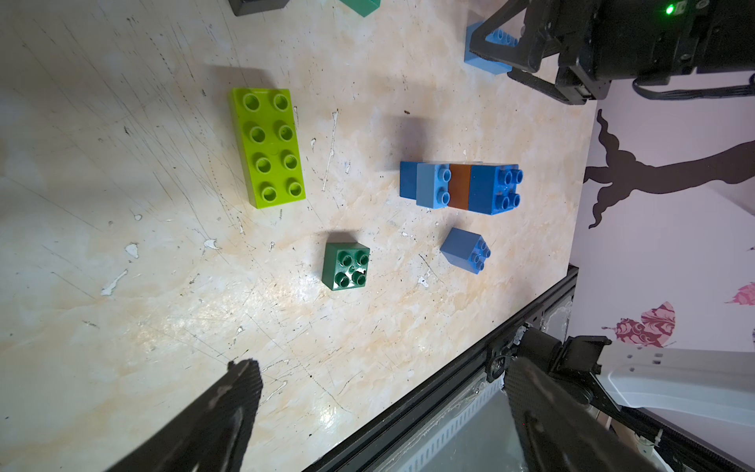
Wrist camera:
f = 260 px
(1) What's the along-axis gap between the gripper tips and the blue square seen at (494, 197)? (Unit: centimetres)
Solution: 10.6 centimetres.
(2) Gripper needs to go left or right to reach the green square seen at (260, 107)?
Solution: Left.
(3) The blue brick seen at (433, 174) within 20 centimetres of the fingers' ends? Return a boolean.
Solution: True
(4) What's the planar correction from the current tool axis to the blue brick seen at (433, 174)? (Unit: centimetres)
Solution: 4.0 centimetres to the right; 3.2 centimetres up.
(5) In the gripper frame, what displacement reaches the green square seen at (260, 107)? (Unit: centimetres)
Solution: 6.8 centimetres to the left; 7.7 centimetres up; 10.1 centimetres forward.
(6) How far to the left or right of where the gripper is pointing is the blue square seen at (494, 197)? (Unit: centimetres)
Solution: 7.7 centimetres to the right.
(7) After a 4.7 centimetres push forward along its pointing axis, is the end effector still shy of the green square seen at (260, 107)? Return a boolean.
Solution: True
